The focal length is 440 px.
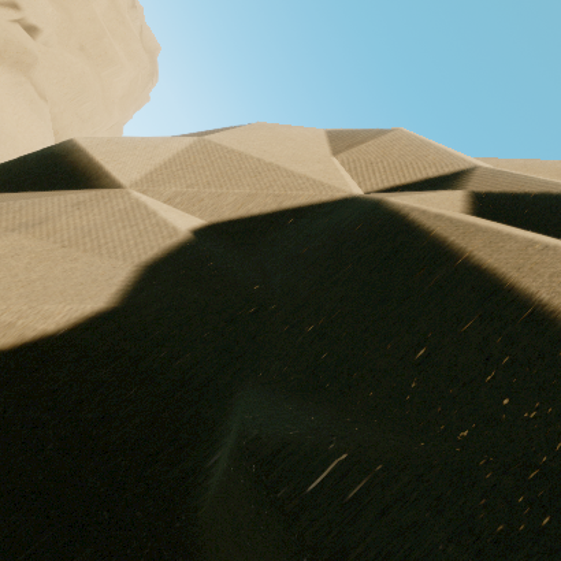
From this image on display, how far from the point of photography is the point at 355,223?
2061mm

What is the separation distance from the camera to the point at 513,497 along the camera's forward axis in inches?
37.1

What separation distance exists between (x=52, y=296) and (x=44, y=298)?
0.03m

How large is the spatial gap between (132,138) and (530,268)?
103 inches

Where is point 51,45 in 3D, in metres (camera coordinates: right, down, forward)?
(-3.40, -3.47, 7.15)

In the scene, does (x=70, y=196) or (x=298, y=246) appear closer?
(x=298, y=246)

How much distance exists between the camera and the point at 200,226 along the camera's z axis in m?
2.49

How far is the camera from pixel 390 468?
1.03 metres

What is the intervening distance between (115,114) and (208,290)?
8.02 meters

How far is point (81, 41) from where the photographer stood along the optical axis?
25.6ft

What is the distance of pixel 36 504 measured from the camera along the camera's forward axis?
173 centimetres

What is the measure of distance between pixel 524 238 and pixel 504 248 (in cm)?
10

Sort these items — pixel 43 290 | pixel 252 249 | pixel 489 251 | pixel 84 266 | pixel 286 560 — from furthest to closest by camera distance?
pixel 252 249
pixel 84 266
pixel 43 290
pixel 489 251
pixel 286 560

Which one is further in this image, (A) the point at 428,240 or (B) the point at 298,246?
(B) the point at 298,246

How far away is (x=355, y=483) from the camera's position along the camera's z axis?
103 centimetres

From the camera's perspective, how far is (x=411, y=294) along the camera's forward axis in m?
1.53

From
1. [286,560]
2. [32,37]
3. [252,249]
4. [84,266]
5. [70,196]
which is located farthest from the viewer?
[32,37]

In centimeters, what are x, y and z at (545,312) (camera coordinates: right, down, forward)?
(76, 9, 120)

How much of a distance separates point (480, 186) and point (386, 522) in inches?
73.3

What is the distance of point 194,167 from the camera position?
9.41 feet

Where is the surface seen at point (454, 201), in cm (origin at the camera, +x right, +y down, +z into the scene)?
(84, -37, 208)

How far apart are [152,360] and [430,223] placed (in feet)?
4.09
